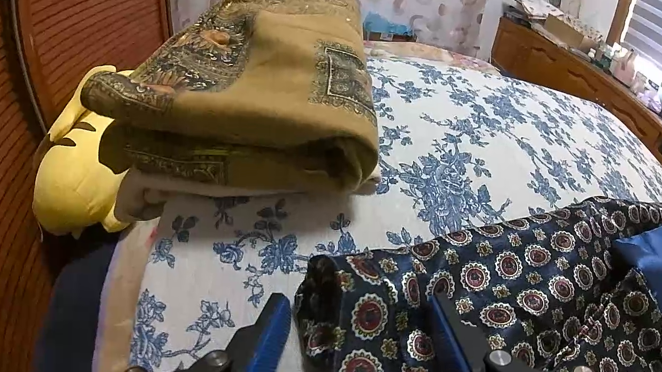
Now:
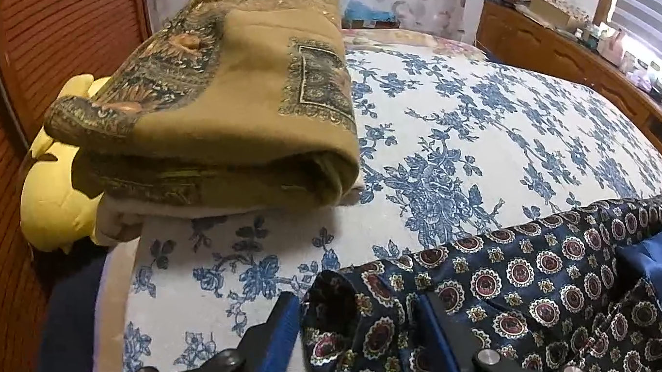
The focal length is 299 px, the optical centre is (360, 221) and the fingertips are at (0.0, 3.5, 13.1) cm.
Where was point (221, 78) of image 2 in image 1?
[251, 71]
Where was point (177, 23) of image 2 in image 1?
[208, 19]
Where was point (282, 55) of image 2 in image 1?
[309, 54]
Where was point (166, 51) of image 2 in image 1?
[197, 43]
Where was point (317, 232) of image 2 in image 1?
[335, 216]
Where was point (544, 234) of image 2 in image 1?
[532, 229]
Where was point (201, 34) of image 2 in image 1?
[230, 31]
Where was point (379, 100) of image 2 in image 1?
[395, 104]
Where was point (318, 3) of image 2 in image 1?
[341, 10]
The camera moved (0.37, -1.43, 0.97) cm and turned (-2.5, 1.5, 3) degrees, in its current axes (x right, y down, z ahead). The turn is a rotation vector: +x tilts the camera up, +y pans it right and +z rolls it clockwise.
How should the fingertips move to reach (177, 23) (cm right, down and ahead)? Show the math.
Same point in image 1: (208, 19)
Lens distortion: too large to triangulate
Depth ≈ 17.7 cm
Right of the camera ≈ -15.8 cm
Down from the camera ≈ -17.1 cm
From the fingertips = (right, down, depth) − fingertips = (-15.8, -17.1, 17.7) − (0.0, 3.5, 13.1) = (-15.8, -20.6, 4.6) cm
Would closing now pinch that exact spot? no
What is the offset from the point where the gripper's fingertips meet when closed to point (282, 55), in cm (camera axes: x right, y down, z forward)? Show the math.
Same point in image 1: (309, 54)
Lens distortion: significant, but it mostly cancels in the depth
With the camera's turn undone = (309, 54) rotated by (2.5, -1.5, -3) degrees = (290, 39)
Disparity in y = 39 − 55 = -16 px
Pixels from centre = 39 − 221 = -182 px
Depth = (focal length × move down − pixels from centre × move ahead) ÷ disparity = (299 × (-1.43) − (-182) × 0.97) ÷ (-16) = (-427.57 − (-176.54)) ÷ (-16) = -251.03 ÷ (-16) = 15.7 cm
Right of the camera ≈ -4.7 cm
Down from the camera ≈ -10.1 cm
From the fingertips = (right, down, depth) − fingertips = (-4.7, -10.1, 15.7) − (0.0, 3.5, 13.1) = (-4.7, -13.6, 2.6) cm
Would closing now pinch that exact spot? no
